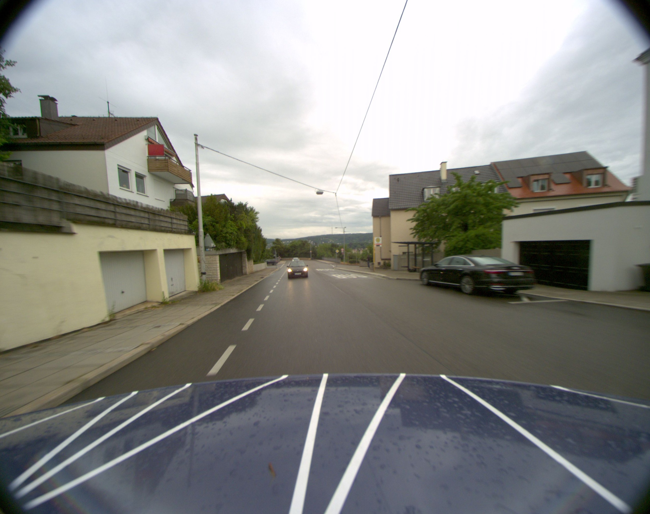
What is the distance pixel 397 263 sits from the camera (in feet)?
81.6

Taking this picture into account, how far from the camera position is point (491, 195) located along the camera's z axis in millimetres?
15928

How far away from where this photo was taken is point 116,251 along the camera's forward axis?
6.81 metres

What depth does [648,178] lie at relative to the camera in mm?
7694

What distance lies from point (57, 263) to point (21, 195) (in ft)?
4.91

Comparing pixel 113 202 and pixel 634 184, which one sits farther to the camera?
pixel 634 184

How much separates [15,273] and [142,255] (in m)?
4.38

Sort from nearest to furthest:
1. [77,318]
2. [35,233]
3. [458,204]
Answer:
1. [35,233]
2. [77,318]
3. [458,204]

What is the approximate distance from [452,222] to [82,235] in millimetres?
19042

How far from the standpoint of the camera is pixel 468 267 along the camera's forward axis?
876 centimetres

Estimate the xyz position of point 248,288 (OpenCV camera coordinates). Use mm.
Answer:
(-4748, 1743, 13858)

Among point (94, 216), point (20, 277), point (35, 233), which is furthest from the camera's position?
point (94, 216)

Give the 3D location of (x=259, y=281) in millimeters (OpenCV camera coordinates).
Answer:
(-5309, 1745, 18129)

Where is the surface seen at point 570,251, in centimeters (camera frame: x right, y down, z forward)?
(1000, -33, 934)

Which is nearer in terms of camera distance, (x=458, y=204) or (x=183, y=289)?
(x=183, y=289)

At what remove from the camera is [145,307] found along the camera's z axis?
8.43 m

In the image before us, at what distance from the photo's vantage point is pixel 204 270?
12.3m

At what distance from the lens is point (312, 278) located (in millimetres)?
18113

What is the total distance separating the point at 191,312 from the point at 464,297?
9840 mm

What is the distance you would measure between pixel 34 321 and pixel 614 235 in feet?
52.6

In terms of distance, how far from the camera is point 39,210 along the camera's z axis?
16.3ft

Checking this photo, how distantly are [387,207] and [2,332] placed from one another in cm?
3138
